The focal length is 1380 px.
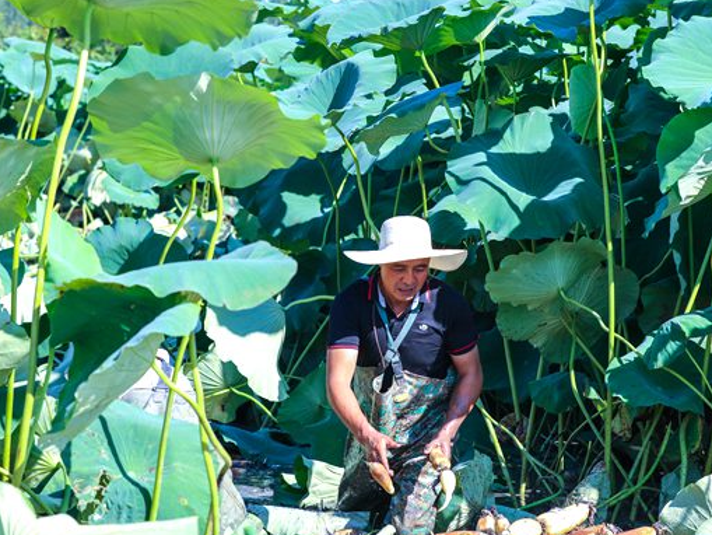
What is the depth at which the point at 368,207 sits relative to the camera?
5.04m

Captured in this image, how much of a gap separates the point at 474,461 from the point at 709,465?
67 cm

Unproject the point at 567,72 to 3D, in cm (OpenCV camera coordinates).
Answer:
(74, -68, 481)

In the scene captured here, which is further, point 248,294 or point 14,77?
point 14,77

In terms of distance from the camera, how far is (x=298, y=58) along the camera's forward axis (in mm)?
5888

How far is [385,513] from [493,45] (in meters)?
1.72

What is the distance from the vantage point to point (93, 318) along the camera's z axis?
2206 mm

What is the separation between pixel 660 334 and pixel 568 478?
78cm

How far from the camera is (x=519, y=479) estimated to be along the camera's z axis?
4.46 m

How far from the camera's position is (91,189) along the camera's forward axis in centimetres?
987

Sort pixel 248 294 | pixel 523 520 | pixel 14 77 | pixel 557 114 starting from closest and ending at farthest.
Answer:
pixel 248 294
pixel 523 520
pixel 557 114
pixel 14 77

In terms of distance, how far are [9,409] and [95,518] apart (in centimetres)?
35

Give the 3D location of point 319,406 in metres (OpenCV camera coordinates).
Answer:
(-0.12, 0.47, 4.69)

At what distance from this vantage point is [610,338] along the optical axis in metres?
3.88

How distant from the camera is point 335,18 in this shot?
16.3 feet

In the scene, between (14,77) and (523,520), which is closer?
(523,520)

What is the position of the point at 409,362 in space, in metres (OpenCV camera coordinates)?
(0.15, 0.26, 3.86)

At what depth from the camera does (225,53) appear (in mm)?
3710

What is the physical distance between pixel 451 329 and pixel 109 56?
41.4 feet

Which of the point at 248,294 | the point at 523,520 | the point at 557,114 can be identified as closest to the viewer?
the point at 248,294

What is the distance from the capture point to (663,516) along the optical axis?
3.47 meters

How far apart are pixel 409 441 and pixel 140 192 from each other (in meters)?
5.77
